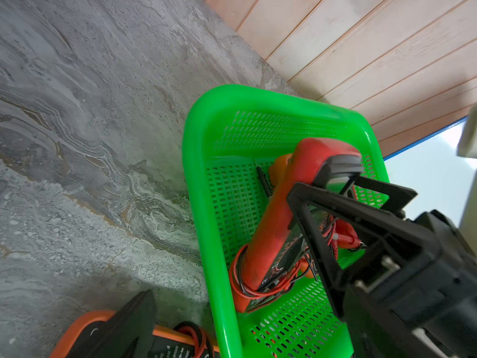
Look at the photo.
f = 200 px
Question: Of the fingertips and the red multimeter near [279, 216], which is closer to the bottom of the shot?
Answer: the fingertips

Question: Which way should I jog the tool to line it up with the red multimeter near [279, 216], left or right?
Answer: right

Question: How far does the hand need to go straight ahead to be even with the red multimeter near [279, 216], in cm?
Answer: approximately 7.3 cm

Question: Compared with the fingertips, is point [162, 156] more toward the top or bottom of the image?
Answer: top

